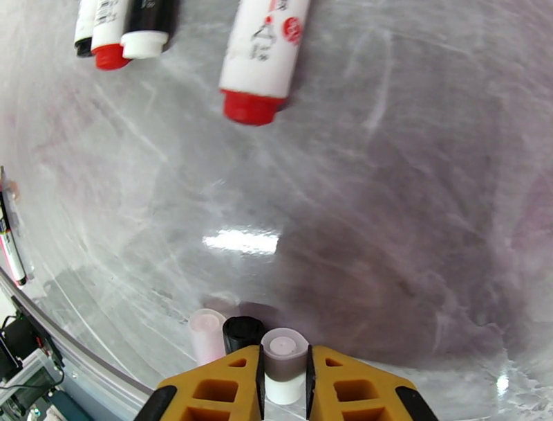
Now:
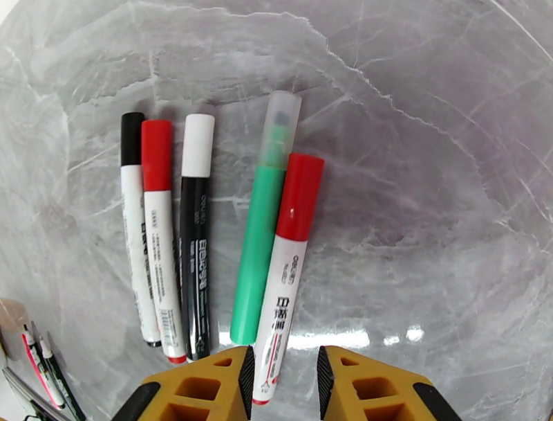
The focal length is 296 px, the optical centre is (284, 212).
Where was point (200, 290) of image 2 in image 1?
out of view
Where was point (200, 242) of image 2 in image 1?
out of view
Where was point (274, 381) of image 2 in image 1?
[286, 33]
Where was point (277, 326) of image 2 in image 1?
out of view
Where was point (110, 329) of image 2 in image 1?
[52, 92]
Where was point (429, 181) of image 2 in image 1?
out of view
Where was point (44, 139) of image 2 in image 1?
out of view
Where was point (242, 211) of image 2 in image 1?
out of view
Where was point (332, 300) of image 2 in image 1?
out of view
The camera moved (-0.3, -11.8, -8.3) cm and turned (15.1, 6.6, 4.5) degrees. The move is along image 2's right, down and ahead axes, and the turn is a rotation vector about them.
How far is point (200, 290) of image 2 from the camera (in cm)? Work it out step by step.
Same point in image 1: out of view, so can't triangulate
Depth ≈ 14.7 cm
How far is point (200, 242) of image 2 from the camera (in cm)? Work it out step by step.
Same point in image 1: out of view, so can't triangulate
Depth ≈ 14.3 cm
